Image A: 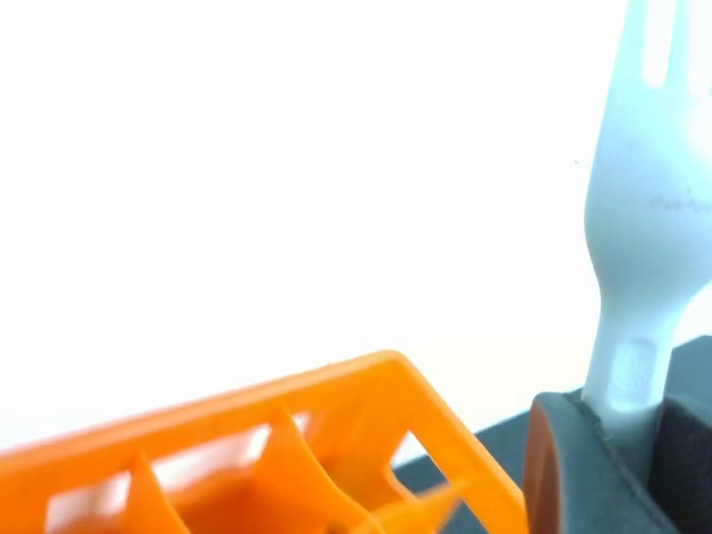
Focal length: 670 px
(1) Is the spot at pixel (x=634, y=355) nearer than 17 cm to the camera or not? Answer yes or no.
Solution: Yes
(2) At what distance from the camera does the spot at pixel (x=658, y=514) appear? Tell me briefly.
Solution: Maybe 8 cm.
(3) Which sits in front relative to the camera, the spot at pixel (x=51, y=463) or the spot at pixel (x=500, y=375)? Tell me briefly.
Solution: The spot at pixel (x=51, y=463) is closer.
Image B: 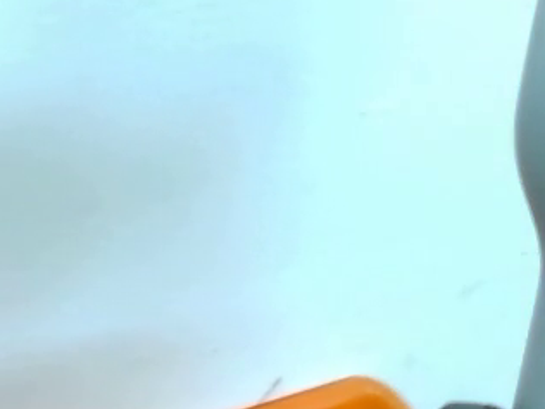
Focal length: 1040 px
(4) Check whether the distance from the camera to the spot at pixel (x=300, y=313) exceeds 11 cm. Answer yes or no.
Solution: Yes
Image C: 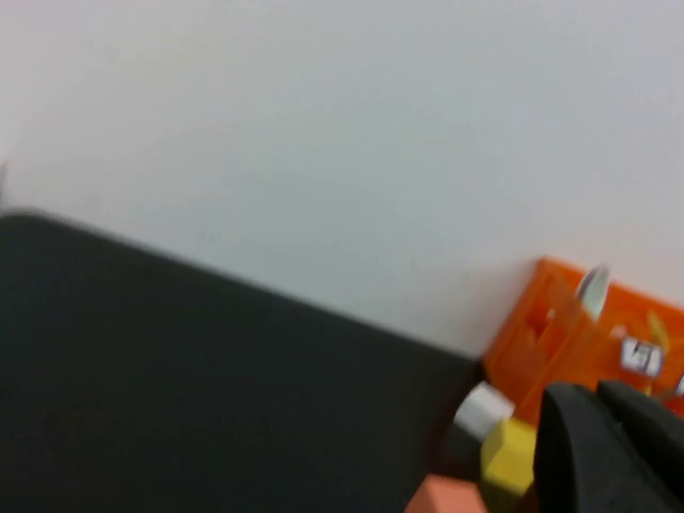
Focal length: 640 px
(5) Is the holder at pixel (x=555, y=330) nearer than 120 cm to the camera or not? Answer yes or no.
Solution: Yes
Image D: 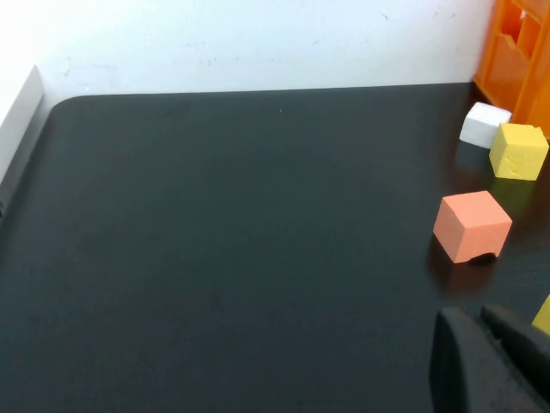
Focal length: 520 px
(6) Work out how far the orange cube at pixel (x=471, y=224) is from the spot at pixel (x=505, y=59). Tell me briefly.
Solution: About 25 cm.
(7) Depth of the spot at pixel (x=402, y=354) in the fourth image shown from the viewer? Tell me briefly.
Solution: Looks like 33 cm.
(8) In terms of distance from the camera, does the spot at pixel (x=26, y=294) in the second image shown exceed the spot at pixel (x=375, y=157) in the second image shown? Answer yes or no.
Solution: No
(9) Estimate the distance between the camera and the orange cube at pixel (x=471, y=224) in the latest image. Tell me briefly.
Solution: It's about 37 cm away.
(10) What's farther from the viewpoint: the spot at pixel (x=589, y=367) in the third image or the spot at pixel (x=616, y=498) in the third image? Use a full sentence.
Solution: The spot at pixel (x=589, y=367) in the third image is farther.
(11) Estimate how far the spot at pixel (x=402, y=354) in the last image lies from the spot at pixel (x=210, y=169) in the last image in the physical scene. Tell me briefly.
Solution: My estimate is 24 cm.
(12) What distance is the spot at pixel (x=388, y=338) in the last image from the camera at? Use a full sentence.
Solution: The camera is 34 cm from the spot at pixel (x=388, y=338) in the last image.
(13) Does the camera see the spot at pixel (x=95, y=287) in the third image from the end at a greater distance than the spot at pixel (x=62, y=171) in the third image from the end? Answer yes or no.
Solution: Yes
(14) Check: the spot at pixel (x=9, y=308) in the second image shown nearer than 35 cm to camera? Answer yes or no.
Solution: Yes
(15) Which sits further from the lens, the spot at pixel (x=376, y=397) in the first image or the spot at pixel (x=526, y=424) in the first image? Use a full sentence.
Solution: It would be the spot at pixel (x=526, y=424) in the first image.
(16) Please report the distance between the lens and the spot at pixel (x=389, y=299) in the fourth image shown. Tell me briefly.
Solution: 36 cm from the camera.
